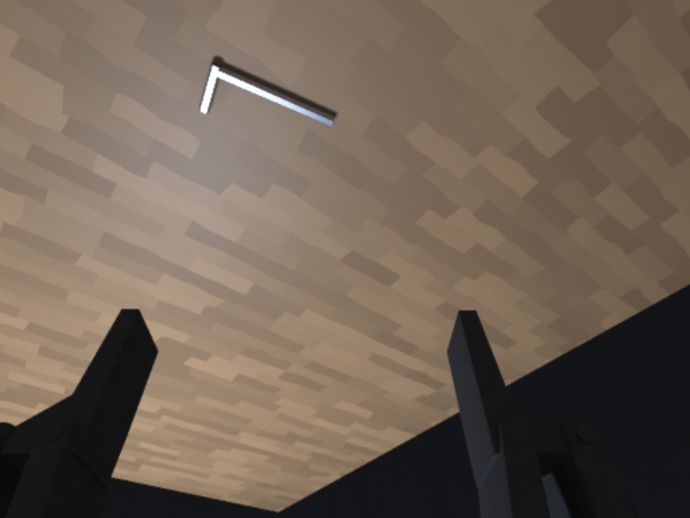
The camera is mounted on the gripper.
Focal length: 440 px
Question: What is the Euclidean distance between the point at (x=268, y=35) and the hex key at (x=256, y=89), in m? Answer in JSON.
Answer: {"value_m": 0.031}

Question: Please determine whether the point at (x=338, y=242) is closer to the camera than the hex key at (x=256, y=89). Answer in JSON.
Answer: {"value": false}

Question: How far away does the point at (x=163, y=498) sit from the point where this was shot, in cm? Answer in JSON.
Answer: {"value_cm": 234.5}

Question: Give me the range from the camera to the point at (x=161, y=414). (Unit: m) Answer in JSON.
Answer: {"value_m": 0.544}

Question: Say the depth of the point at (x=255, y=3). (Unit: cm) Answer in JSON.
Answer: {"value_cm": 24.3}

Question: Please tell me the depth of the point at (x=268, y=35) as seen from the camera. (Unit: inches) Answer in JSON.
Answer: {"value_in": 10.0}

